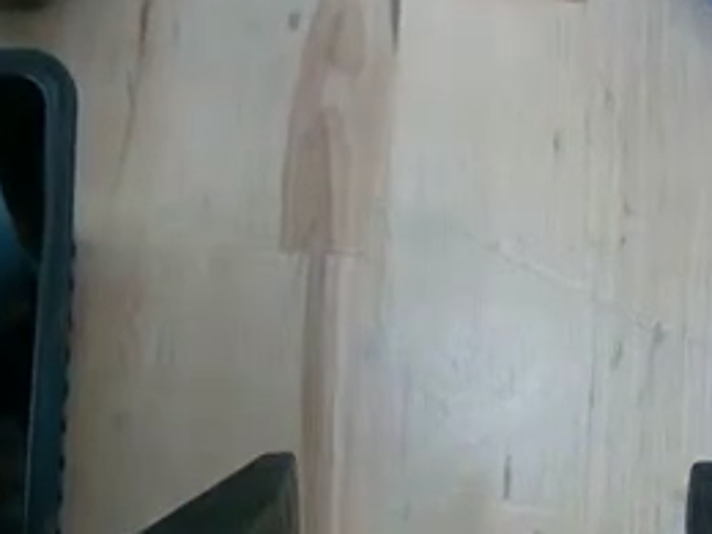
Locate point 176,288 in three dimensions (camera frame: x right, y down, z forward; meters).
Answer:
(-0.039, 0.005, 0.198)

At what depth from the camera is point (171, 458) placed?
0.189 meters

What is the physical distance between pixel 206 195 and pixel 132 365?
0.041 metres

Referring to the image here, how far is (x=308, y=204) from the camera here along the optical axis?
0.204 metres

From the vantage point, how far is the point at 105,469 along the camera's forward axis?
7.41 inches

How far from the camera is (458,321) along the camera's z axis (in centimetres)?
20.0

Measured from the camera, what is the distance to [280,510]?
9.1 centimetres

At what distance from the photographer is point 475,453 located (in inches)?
7.60

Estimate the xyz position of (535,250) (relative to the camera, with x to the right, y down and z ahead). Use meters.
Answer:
(0.042, -0.004, 0.204)

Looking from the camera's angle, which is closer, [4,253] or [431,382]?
[4,253]

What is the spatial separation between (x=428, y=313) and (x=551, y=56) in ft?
0.232

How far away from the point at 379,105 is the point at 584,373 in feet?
0.257

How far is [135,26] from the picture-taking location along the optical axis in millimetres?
212

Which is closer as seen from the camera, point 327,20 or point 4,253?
point 4,253

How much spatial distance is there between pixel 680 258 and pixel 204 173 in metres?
0.112

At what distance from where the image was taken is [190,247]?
20.0 centimetres

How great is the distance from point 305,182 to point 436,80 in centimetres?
4.0

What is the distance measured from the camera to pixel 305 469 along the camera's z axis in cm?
19.1

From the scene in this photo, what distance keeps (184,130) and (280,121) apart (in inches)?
0.85

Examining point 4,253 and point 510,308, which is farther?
point 510,308

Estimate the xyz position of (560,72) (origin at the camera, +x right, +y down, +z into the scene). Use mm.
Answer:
(49, -47, 215)
